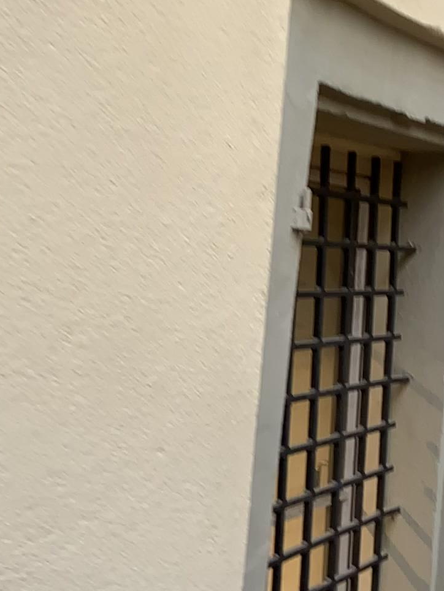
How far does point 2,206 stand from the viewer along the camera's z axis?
1.03 m

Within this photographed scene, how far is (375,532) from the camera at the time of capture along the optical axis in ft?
7.93

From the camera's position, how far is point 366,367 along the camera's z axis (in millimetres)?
2304

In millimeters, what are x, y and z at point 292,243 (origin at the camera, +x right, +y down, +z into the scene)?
(123, -91, 1710)

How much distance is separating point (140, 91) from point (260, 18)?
0.30 metres

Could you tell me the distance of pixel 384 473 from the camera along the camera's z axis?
2402mm

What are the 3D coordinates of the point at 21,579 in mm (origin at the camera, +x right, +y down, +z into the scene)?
(-224, 317, 1119)

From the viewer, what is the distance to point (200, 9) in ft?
4.19

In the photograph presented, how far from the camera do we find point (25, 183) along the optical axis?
1.05m

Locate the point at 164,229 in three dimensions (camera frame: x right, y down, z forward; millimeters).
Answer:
(-75, -85, 1264)

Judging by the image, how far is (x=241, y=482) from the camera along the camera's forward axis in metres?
1.50

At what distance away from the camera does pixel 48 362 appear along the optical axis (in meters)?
1.12

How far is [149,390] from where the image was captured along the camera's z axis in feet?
4.20
